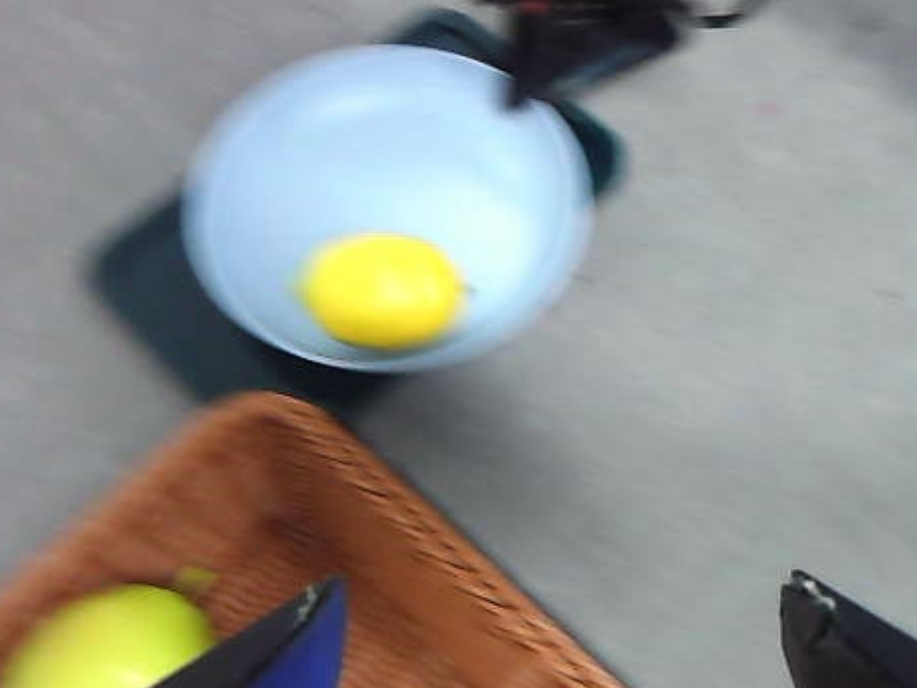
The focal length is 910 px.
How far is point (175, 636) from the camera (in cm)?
35.9
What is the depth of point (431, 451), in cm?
46.2
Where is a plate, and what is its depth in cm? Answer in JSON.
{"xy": [433, 139], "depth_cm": 53.5}
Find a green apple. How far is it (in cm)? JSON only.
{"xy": [91, 658], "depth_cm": 33.9}
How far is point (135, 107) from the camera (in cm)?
55.1
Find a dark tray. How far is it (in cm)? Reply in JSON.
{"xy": [151, 300], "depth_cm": 49.3}
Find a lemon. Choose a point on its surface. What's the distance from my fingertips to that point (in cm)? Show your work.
Where the fingertips would meet: at (573, 641), depth ≈ 12.3 cm
Lemon: at (385, 290), depth ≈ 43.0 cm
Forward = object depth − fingertip depth = 43.0 − 12.3 = 30.7 cm
Right of the fingertips ≈ -8.6 cm
Down from the fingertips ≈ -9.2 cm
Distance = √(forward² + right² + down²) = √(30.7² + (-8.6)² + (-9.2)²) = 33.2 cm
